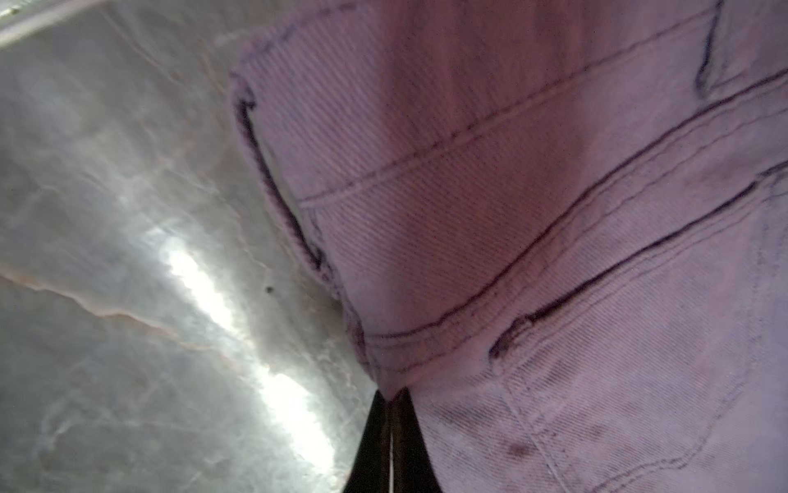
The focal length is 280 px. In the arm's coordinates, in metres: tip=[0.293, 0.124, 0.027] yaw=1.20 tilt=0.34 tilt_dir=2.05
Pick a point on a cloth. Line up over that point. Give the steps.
Cloth: pixel (532, 161)
Spot straight below the gripper: (383, 375)
Offset right in the picture ≈ 0.055 m
Offset up in the picture ≈ 0.075 m
Picture right, in the arm's axes = (cos(yaw), sin(yaw)) = (cos(1.20), sin(1.20)) = (0.362, 0.932)
Picture up, in the arm's axes = (-sin(yaw), cos(yaw)) = (-0.932, 0.362)
Move = offset right × picture right + offset up × picture up = 0.055 × (0.362, 0.932) + 0.075 × (-0.932, 0.362) = (-0.050, 0.078) m
Target = tip + move = (0.293, 0.124) + (-0.050, 0.078) = (0.243, 0.202) m
Length of the move = √((-0.050)² + 0.078²) = 0.093 m
Lined up before the move (within 0.02 m)? 0.093 ≥ 0.02, so no
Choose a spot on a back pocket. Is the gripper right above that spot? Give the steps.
Back pocket: pixel (622, 368)
Spot straight below the gripper: (383, 375)
Offset right in the picture ≈ 0.106 m
Offset up in the picture ≈ -0.008 m (measured in the arm's xy plane; from this camera angle, the point appears above the landing spot)
Picture right, in the arm's axes = (cos(yaw), sin(yaw)) = (cos(1.20), sin(1.20)) = (0.362, 0.932)
Picture up, in the arm's axes = (-sin(yaw), cos(yaw)) = (-0.932, 0.362)
Move = offset right × picture right + offset up × picture up = 0.106 × (0.362, 0.932) + (-0.008) × (-0.932, 0.362) = (0.046, 0.096) m
Target = tip + move = (0.293, 0.124) + (0.046, 0.096) = (0.339, 0.220) m
Length of the move = √(0.046² + 0.096²) = 0.106 m
Lined up (within 0.02 m)? 0.106 ≥ 0.02, so no
